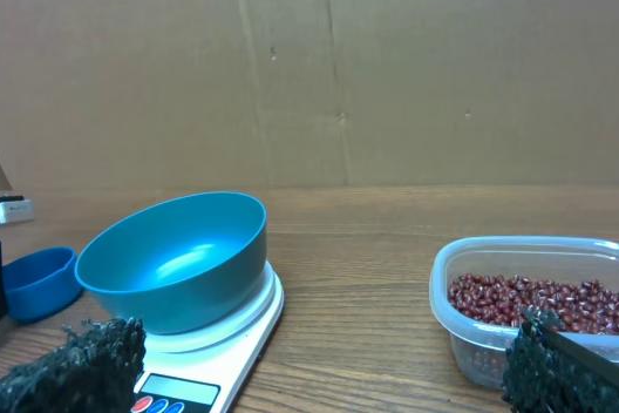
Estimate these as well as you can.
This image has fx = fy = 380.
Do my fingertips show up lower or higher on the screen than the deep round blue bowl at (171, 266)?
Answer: The fingertips are lower in the picture.
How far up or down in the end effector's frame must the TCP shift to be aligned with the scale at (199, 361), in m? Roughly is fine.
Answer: Move the gripper 0.18 meters down.
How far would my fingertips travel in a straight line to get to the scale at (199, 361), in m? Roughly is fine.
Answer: Something like 0.26 meters.
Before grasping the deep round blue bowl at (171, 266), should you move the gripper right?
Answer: No.
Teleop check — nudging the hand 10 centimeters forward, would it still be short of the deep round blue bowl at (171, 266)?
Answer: Yes.
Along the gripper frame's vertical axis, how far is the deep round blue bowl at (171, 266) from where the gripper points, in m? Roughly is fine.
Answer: Move 0.16 meters down.
